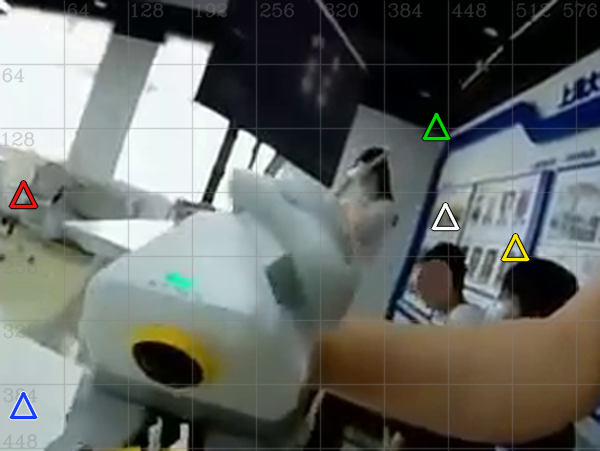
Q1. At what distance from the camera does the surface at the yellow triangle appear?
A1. 260 cm.

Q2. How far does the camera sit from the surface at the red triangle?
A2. 403 cm.

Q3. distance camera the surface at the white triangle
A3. 403 cm.

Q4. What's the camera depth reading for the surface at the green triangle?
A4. 487 cm.

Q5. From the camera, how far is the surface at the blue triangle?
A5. 54 cm.

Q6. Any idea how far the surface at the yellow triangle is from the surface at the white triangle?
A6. 144 cm.

